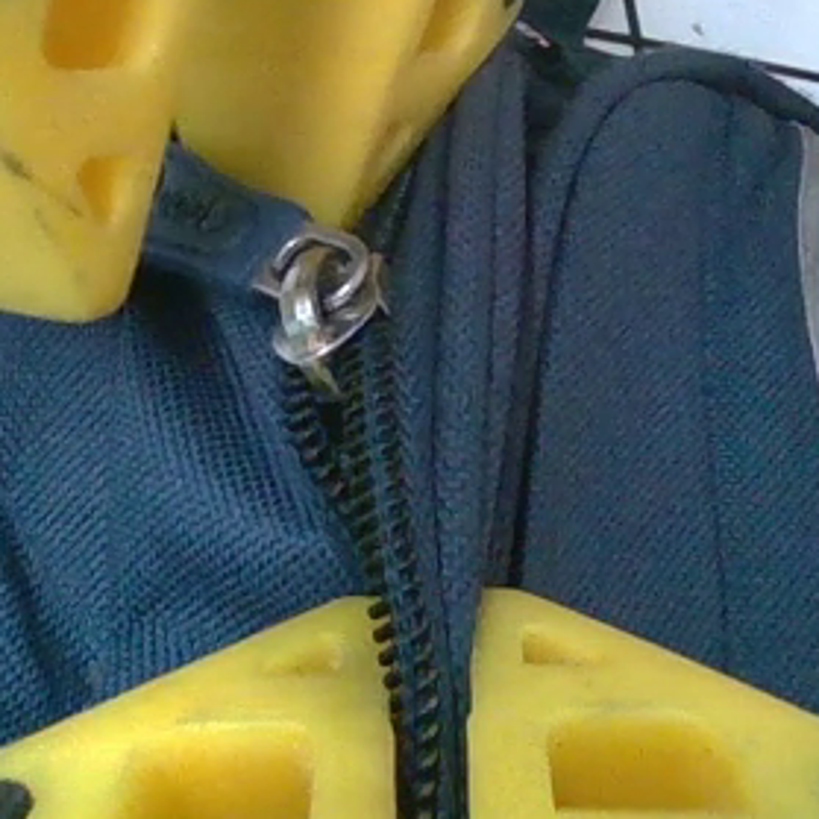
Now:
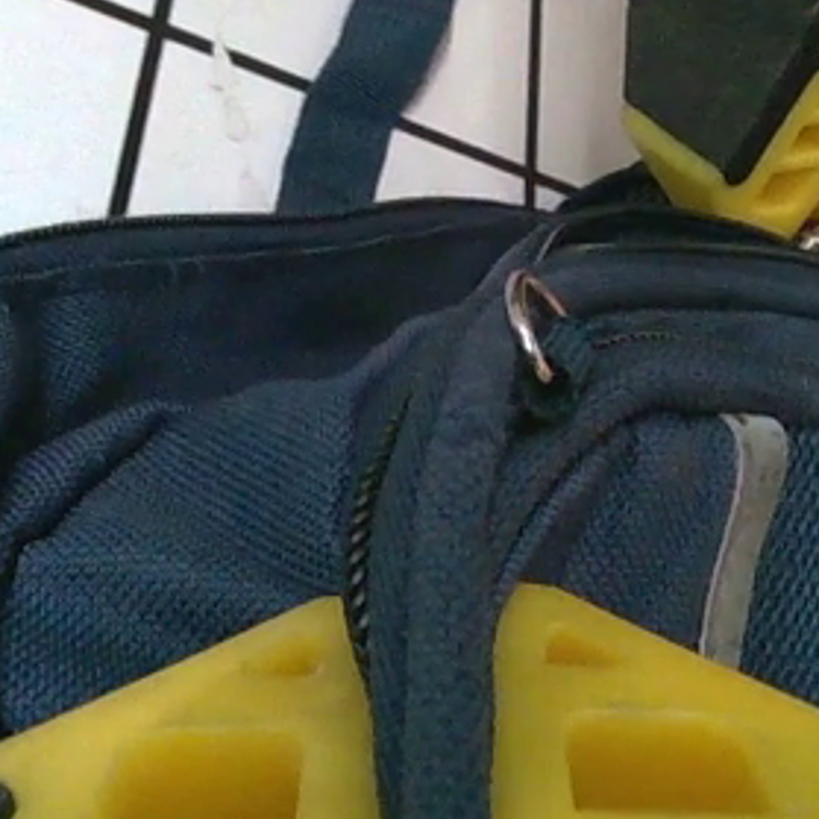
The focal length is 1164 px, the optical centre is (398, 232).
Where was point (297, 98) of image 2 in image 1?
out of view
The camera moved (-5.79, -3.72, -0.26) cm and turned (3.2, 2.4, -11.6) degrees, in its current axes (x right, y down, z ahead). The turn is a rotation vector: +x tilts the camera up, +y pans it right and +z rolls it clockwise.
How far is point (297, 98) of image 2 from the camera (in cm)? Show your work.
In image 1: out of view, so can't triangulate
Depth by eye: about 26.4 cm
